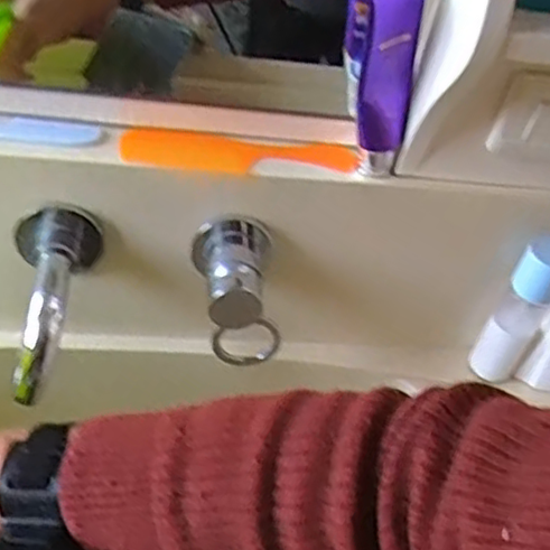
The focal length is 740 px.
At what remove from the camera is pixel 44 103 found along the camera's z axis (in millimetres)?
573

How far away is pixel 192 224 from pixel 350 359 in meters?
0.21

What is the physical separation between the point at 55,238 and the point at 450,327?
1.234 ft

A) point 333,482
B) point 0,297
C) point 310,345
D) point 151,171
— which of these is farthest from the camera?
point 310,345

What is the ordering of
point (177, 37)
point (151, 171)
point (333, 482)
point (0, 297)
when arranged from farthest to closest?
point (177, 37), point (0, 297), point (151, 171), point (333, 482)

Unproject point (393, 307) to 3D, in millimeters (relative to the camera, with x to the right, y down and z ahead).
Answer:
(112, 31, 698)

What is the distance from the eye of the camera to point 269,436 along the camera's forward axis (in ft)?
1.14

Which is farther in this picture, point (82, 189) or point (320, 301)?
point (320, 301)

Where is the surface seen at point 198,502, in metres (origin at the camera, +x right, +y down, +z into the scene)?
(-0.036, 0.107, 0.348)

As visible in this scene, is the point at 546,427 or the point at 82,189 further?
the point at 82,189

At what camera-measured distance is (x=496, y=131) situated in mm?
569

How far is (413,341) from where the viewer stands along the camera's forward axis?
72.3cm

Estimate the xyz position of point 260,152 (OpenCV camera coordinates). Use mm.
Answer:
(-12, -97, 593)

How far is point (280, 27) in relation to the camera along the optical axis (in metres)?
1.09

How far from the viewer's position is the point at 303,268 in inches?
25.71

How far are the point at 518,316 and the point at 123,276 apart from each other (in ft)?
1.17

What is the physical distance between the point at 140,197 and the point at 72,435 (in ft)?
0.81

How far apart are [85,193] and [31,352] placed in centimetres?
12.7

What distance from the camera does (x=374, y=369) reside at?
2.327 ft

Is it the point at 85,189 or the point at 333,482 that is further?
the point at 85,189

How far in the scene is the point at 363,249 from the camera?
25.44 inches

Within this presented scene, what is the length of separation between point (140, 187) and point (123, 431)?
0.25m

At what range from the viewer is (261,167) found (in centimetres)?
58.6
